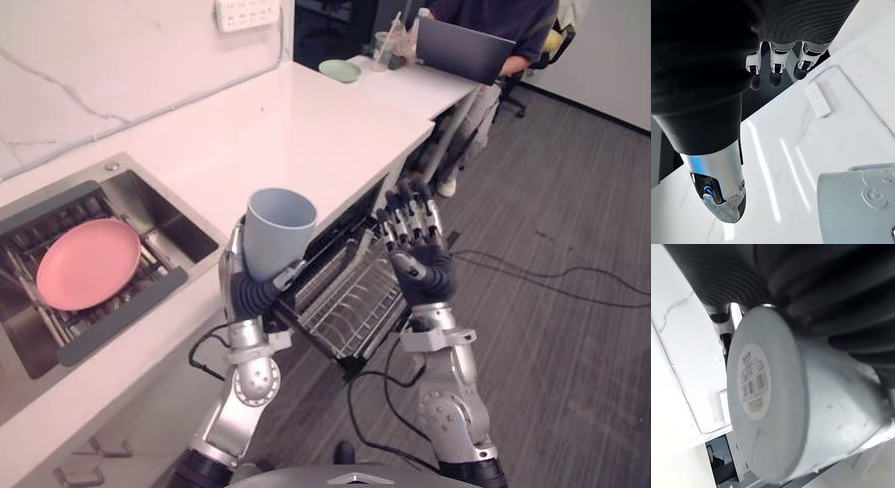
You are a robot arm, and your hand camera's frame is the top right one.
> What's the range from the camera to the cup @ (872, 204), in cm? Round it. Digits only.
11
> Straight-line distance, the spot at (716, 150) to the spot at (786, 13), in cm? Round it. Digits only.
7
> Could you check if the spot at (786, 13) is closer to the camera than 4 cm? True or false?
false
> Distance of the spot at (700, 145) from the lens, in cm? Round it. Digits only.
6
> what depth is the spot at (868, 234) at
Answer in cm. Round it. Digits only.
11
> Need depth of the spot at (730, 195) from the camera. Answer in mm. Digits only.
78
